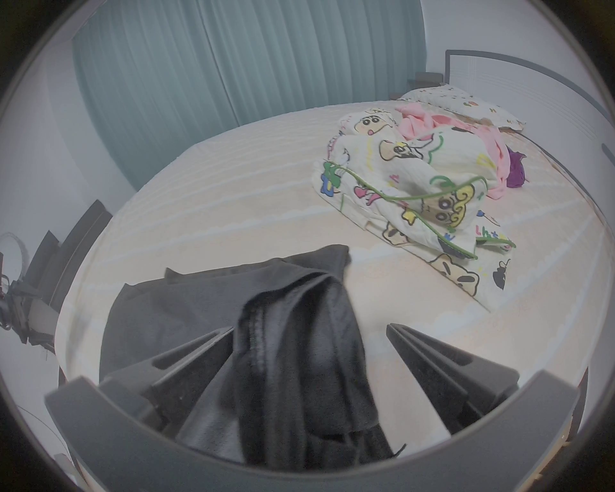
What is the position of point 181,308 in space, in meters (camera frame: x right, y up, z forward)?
(-0.120, -0.059, 0.129)

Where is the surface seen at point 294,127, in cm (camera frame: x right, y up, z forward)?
(-4.6, 43.9, 53.0)

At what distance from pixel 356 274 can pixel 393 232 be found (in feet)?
0.17

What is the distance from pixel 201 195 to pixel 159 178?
58.6 cm

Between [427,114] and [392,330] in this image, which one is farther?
[427,114]

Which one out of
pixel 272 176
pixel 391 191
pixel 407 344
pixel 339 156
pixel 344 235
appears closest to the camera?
pixel 407 344

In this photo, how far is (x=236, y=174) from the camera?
0.33 meters

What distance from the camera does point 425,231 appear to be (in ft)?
0.38

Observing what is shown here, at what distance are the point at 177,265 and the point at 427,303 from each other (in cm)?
27.6

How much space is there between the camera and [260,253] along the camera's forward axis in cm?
17.1

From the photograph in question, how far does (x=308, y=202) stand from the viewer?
0.694ft

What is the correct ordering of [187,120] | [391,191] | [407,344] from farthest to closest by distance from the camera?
[187,120]
[391,191]
[407,344]

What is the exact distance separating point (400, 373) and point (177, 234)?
0.33 m

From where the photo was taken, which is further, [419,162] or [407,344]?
[419,162]

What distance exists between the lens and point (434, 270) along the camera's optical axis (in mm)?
123

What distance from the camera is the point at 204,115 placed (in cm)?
105.9

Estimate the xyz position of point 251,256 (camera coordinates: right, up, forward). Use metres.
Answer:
(-0.059, -0.010, 0.171)

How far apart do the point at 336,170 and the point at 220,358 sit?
19.5cm

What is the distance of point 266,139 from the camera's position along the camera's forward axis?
1.564 feet

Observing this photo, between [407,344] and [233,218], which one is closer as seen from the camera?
[407,344]

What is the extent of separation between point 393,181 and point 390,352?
139 millimetres

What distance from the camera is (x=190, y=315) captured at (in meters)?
0.12

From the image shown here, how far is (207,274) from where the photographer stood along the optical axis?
16.6 centimetres
